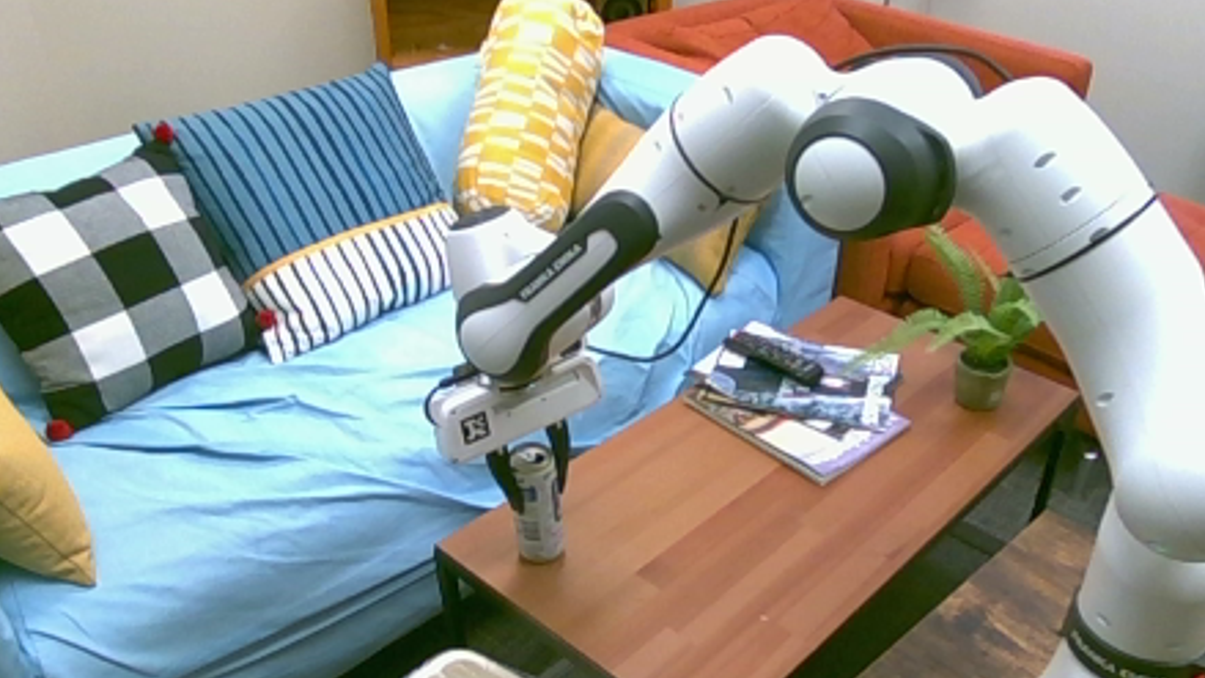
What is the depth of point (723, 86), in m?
0.854
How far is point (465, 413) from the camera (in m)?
1.162
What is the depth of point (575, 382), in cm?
122.9
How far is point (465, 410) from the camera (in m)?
1.160
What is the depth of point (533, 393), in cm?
120.6
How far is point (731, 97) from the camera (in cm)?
84.7
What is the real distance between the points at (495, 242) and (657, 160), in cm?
24.8
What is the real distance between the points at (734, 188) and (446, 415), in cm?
42.8
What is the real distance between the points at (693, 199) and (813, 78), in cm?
13.6
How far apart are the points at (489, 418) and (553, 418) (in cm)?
8.0
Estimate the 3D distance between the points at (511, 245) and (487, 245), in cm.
2.5
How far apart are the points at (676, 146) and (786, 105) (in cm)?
10.0
